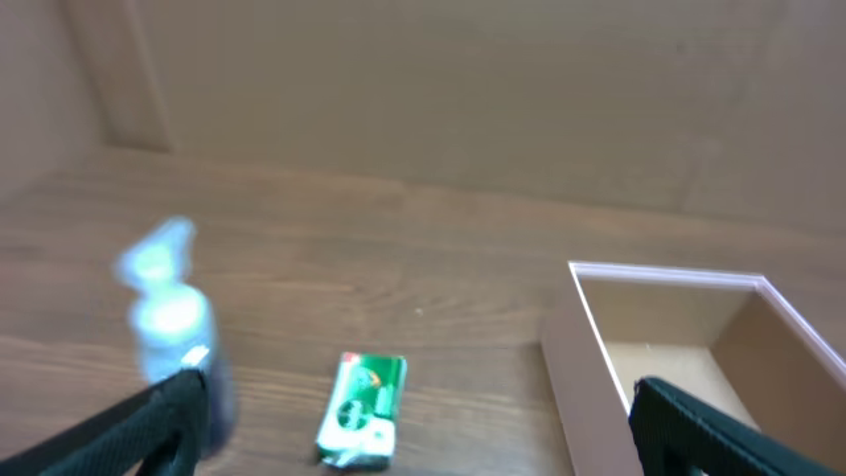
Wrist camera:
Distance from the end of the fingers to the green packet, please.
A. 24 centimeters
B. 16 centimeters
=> A.
